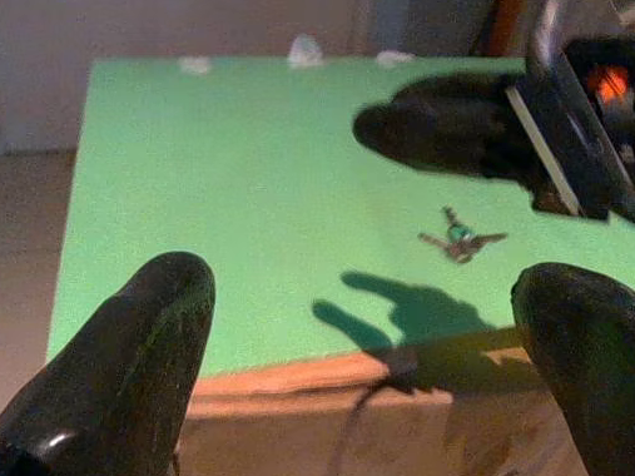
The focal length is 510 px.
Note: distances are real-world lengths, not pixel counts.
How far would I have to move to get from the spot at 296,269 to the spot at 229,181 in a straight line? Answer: 4.6 in
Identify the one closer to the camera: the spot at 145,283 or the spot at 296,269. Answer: the spot at 145,283
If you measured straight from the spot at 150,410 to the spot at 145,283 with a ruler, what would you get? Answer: 0.8 in
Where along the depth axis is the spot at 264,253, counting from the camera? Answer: 14.2 in
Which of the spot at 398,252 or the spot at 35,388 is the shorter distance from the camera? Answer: the spot at 35,388
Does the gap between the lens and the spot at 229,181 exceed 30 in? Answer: no
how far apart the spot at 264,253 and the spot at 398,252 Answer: 3.9 in
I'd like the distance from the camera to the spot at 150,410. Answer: 2.8 in
